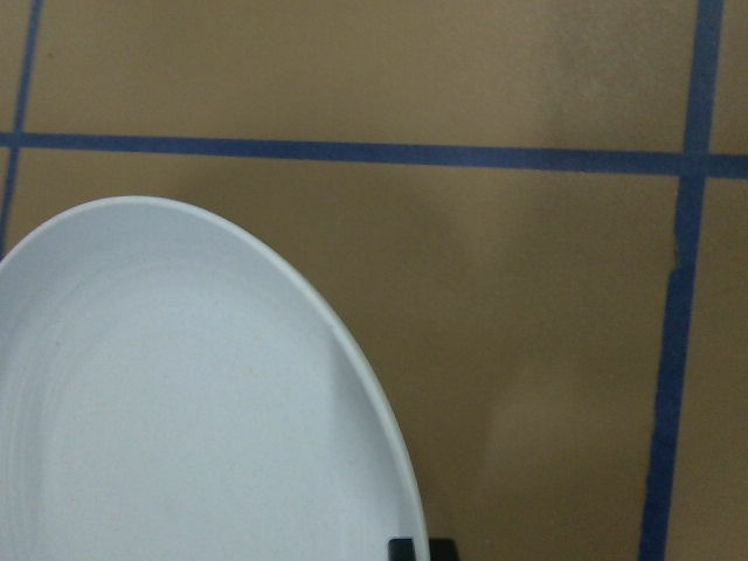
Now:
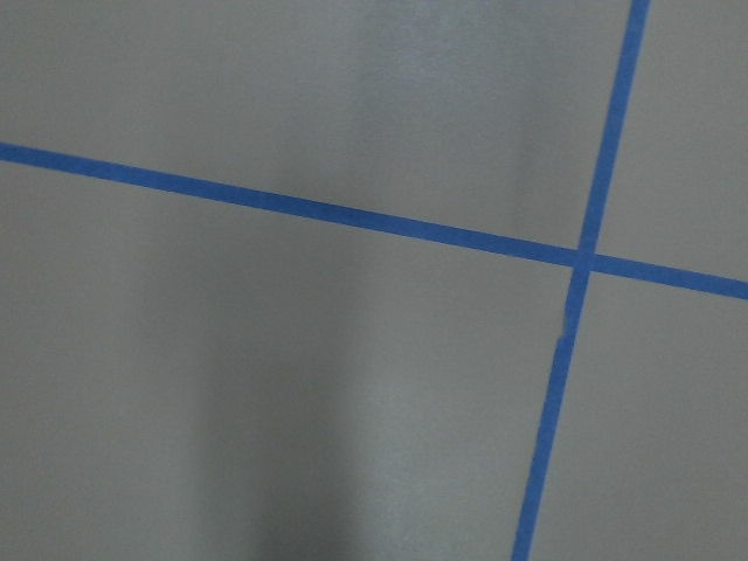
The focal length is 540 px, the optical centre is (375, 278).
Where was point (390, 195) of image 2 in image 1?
[438, 123]
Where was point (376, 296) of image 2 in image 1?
[428, 238]
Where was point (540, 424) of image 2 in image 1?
[655, 390]
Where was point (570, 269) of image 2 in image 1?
[678, 179]
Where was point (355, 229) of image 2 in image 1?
[401, 166]
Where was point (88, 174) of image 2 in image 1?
[154, 151]
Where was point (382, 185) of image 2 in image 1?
[429, 113]
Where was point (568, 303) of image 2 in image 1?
[679, 223]
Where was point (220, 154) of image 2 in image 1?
[265, 111]
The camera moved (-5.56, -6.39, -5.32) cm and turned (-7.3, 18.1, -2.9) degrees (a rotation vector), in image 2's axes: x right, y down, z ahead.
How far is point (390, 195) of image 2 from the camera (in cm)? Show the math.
Same point in image 1: (438, 123)
Lens distortion: small
Without the rotation = (438, 123) rotated by (7.3, -18.1, 2.9) degrees = (275, 42)
Parallax in y = 42 - 195 = -153 px
Pixels from centre = 42 - 278 = -236 px
Depth = (focal length × move down - pixels from centre × move ahead) / parallax = (540 × (-6.39) - (-236) × (-5.32)) / (-153) = (-3450.6 - 1255.52) / (-153) = -4706.12 / (-153) = 30.8 cm
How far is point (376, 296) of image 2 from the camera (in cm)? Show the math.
Same point in image 1: (428, 238)
Lens distortion: small
Without the rotation = (428, 238) rotated by (7.3, -18.1, 2.9) degrees = (258, 164)
Parallax in y = 164 - 296 = -132 px
Pixels from centre = 164 - 278 = -114 px
Depth = (focal length × move down - pixels from centre × move ahead) / parallax = (540 × (-6.39) - (-114) × (-5.32)) / (-132) = (-3450.6 - 606.48) / (-132) = -4057.08 / (-132) = 30.7 cm
